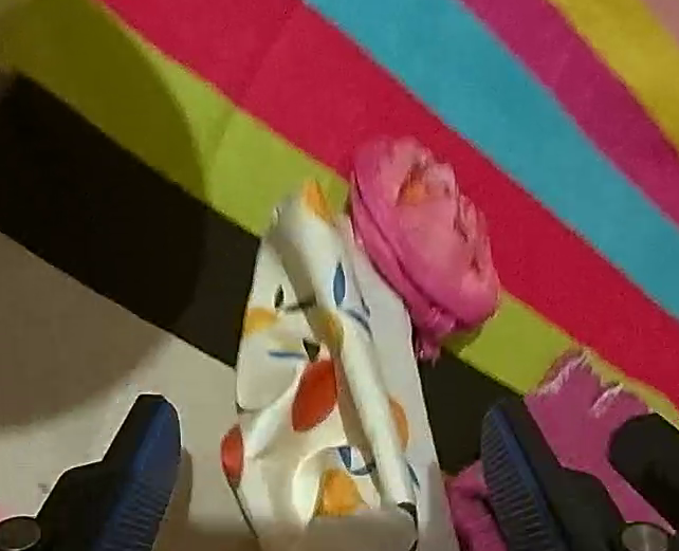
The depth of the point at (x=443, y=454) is 0.205 metres.
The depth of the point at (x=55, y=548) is 0.076 metres.
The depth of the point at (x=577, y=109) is 0.342 metres.
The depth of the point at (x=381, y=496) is 0.134 metres.
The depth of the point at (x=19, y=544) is 0.074 metres.
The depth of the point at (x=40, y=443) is 0.133 metres.
